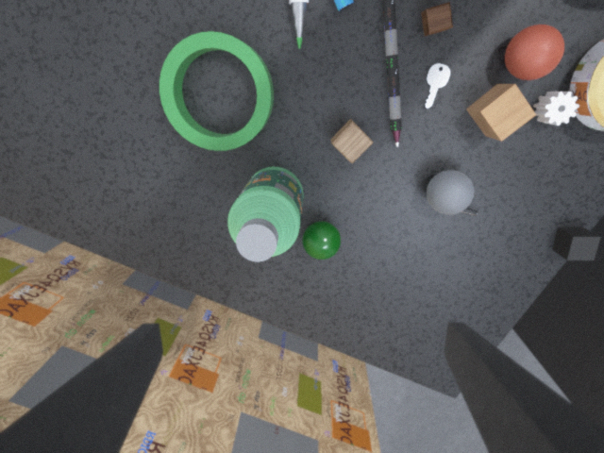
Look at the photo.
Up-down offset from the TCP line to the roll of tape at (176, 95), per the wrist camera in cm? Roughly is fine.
7 centimeters up.

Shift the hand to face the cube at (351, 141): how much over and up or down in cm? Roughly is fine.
4 centimeters to the right, 3 centimeters up.

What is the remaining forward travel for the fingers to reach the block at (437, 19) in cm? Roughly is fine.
26 centimeters.

